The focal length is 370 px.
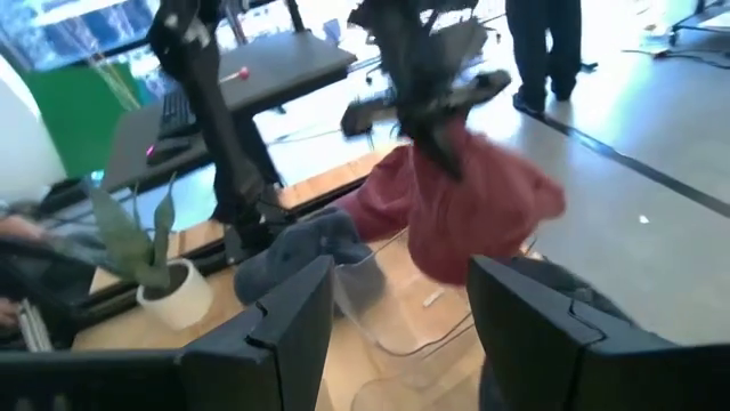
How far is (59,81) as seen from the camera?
279.8 centimetres

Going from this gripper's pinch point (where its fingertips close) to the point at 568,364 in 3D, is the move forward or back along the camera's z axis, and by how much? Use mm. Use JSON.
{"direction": "back", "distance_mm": 47}

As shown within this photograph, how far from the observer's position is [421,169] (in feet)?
1.324

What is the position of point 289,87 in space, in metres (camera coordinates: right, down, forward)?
(-0.230, -0.336, 1.035)

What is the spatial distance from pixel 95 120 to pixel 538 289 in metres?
3.670

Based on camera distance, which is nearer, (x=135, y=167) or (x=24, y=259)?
(x=24, y=259)

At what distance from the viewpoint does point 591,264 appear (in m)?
1.556

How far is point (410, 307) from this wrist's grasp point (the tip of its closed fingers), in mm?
470

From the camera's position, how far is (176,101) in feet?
4.332

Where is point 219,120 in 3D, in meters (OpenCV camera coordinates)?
(-0.222, -0.127, 0.539)

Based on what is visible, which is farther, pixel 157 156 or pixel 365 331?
pixel 157 156

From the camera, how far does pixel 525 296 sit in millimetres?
77

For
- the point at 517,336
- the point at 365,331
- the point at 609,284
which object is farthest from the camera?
the point at 609,284

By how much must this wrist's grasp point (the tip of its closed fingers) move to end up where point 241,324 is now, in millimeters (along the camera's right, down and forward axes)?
(-33, 2, -45)

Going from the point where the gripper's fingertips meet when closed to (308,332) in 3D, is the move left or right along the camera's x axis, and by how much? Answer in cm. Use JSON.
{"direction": "left", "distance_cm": 2.3}

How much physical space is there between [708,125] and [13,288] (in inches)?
115.20

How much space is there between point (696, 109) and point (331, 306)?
292.2 cm

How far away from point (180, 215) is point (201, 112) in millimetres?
479

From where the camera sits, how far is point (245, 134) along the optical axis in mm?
1080

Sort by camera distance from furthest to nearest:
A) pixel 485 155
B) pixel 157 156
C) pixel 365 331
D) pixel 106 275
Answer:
pixel 157 156, pixel 106 275, pixel 365 331, pixel 485 155

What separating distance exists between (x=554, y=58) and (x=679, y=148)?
94.3 centimetres

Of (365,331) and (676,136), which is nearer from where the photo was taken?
(365,331)

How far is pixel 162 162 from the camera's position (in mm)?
997

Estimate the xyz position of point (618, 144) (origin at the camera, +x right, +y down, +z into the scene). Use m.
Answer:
(1.428, -0.359, 2.105)

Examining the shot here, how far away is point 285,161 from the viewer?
8.849 ft

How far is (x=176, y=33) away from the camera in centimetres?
43.0

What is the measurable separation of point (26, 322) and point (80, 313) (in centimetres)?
7.7
